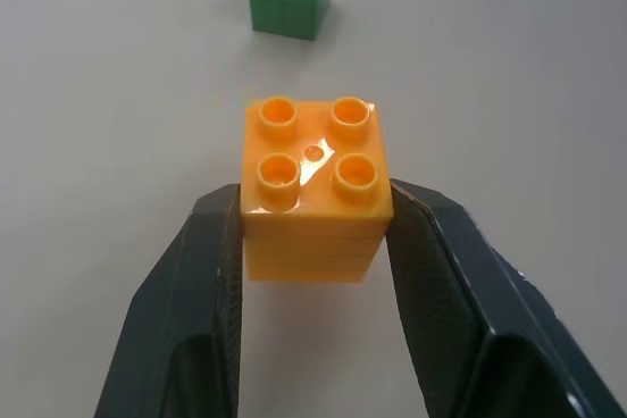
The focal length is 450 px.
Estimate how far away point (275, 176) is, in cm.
9.6
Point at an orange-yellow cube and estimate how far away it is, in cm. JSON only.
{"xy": [315, 182], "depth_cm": 9.5}
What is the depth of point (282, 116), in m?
0.104
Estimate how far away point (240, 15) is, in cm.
21.4
